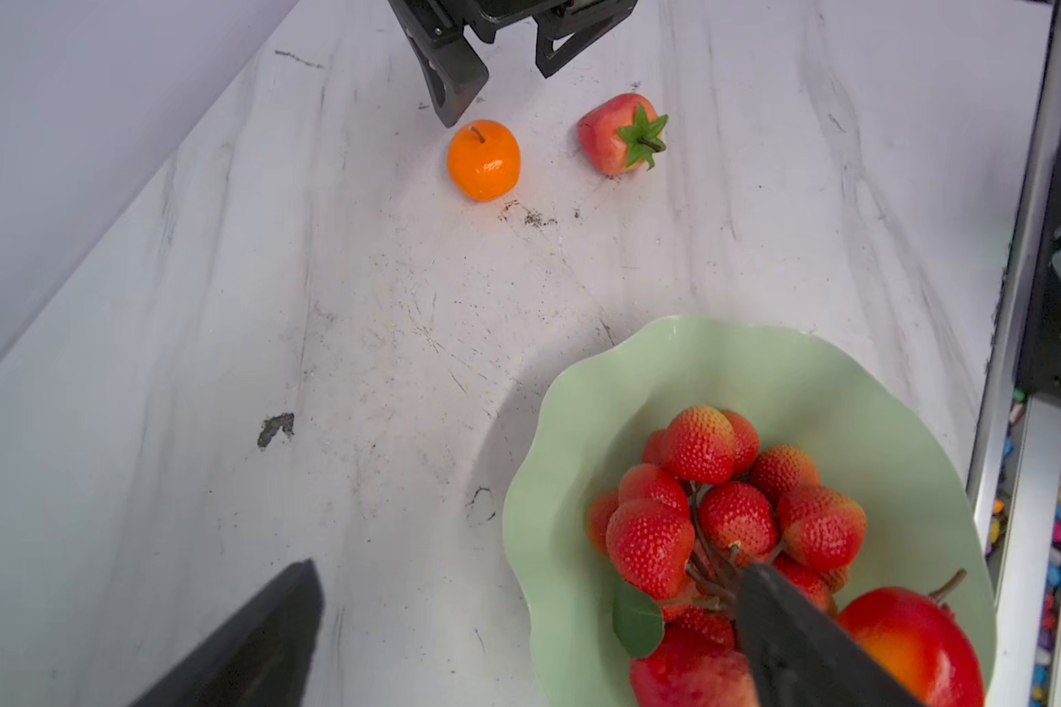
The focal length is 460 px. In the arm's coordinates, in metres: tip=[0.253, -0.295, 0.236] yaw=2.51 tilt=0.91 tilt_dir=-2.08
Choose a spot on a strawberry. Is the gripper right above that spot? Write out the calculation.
Strawberry: at (691, 685)
Going straight down, the gripper lands at: (581, 573)
Error right in the image ~ 0.048 m
Error up in the image ~ -0.040 m
Image right, in the arm's axes = (cos(yaw), sin(yaw)) = (cos(2.51), sin(2.51)) = (-0.807, 0.590)
Image up, in the arm's axes = (-sin(yaw), cos(yaw)) = (-0.590, -0.807)
Move = error right * image right + error up * image up = 0.048 * (-0.807, 0.590) + (-0.040) * (-0.590, -0.807) = (-0.015, 0.061) m
New position = tip + move = (0.253, -0.295) + (-0.015, 0.061) = (0.238, -0.234) m
Distance to move = sqrt((-0.015)**2 + 0.061**2) = 0.063 m
Lined up (within 0.02 m)? 0.063 >= 0.02, so no
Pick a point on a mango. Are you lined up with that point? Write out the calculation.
Mango: at (910, 642)
Going straight down, the gripper lands at: (581, 573)
Error right in the image ~ 0.132 m
Error up in the image ~ -0.023 m
Image right, in the arm's axes = (cos(yaw), sin(yaw)) = (cos(2.51), sin(2.51)) = (-0.807, 0.590)
Image up, in the arm's axes = (-sin(yaw), cos(yaw)) = (-0.590, -0.807)
Move = error right * image right + error up * image up = 0.132 * (-0.807, 0.590) + (-0.023) * (-0.590, -0.807) = (-0.093, 0.096) m
New position = tip + move = (0.253, -0.295) + (-0.093, 0.096) = (0.160, -0.199) m
Distance to move = sqrt((-0.093)**2 + 0.096**2) = 0.134 m
Lined up (within 0.02 m)? 0.134 >= 0.02, so no
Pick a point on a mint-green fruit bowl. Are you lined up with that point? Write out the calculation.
Mint-green fruit bowl: at (776, 367)
Going straight down, the gripper lands at: (581, 573)
Error right in the image ~ 0.123 m
Error up in the image ~ 0.104 m
Image right, in the arm's axes = (cos(yaw), sin(yaw)) = (cos(2.51), sin(2.51)) = (-0.807, 0.590)
Image up, in the arm's axes = (-sin(yaw), cos(yaw)) = (-0.590, -0.807)
Move = error right * image right + error up * image up = 0.123 * (-0.807, 0.590) + 0.104 * (-0.590, -0.807) = (-0.161, -0.011) m
New position = tip + move = (0.253, -0.295) + (-0.161, -0.011) = (0.092, -0.306) m
Distance to move = sqrt((-0.161)**2 + (-0.011)**2) = 0.161 m
Lined up (within 0.02 m)? 0.161 >= 0.02, so no
